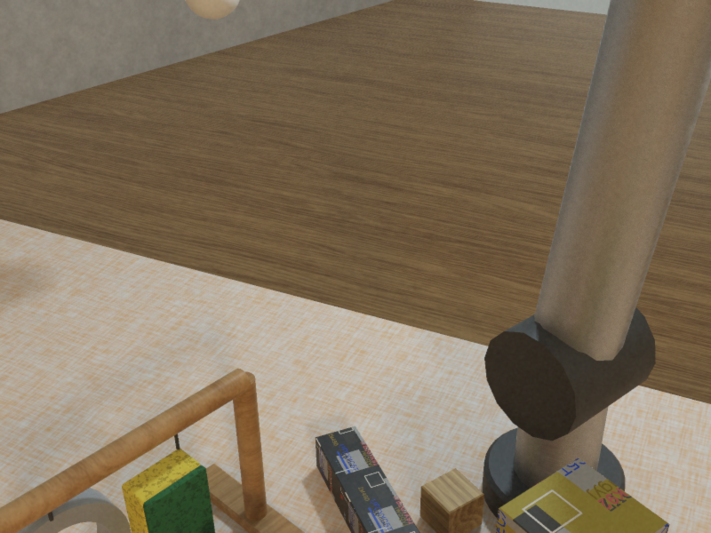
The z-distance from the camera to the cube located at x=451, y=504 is 77.9 cm.
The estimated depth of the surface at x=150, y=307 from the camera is 112.2 cm.
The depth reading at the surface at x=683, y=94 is 57.2 cm.
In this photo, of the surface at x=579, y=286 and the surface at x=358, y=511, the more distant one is the surface at x=358, y=511.
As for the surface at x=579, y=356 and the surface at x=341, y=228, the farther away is the surface at x=341, y=228.
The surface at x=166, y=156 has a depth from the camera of 328.5 cm.
